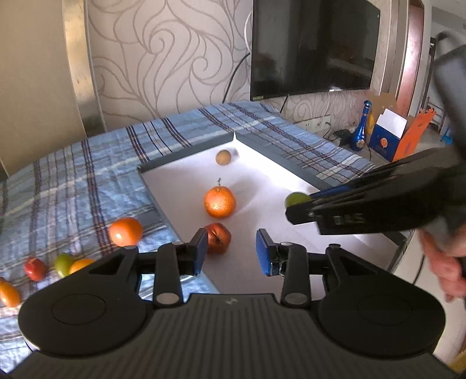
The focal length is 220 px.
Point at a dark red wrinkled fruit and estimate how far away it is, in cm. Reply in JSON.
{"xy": [218, 237], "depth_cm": 21.1}
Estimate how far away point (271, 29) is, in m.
0.542
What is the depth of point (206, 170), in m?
0.338
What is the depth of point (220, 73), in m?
0.643
